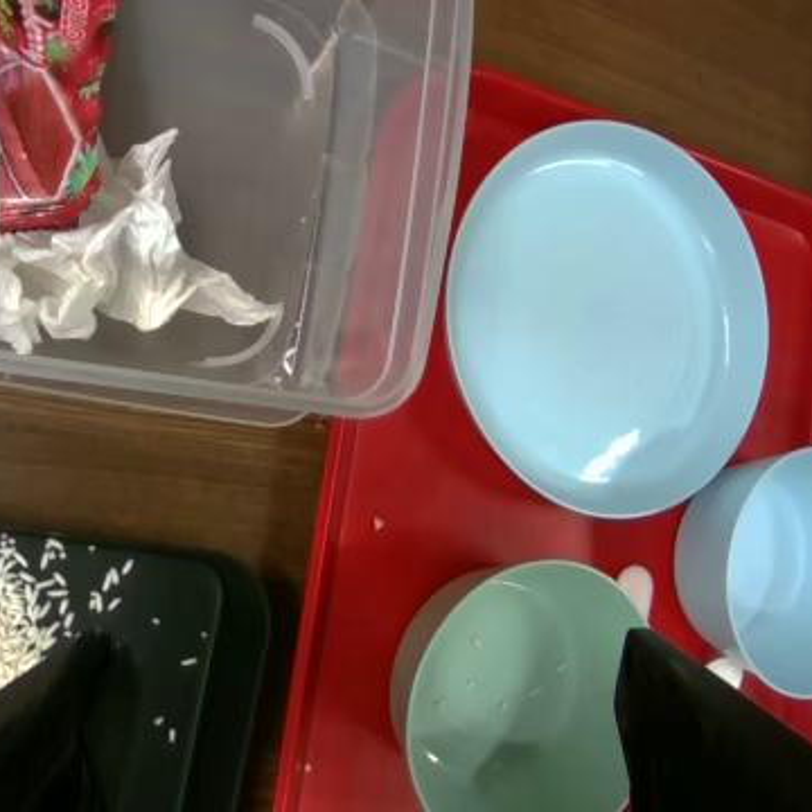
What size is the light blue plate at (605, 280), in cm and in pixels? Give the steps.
Actual size ~ 18.4 cm
Opposite edges: (606, 122), (606, 515)
Size in the image = 515 - 122 = 393 px
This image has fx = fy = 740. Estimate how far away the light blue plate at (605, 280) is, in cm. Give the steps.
Depth = focal length * actual size / size in the image = 740 * 18.4 / 393 = 34.6 cm
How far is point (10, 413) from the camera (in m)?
0.265
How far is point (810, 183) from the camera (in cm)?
42.1
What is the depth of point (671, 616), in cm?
37.1
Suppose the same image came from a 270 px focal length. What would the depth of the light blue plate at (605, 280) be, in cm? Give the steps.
Depth = focal length * actual size / size in the image = 270 * 18.4 / 393 = 12.6 cm
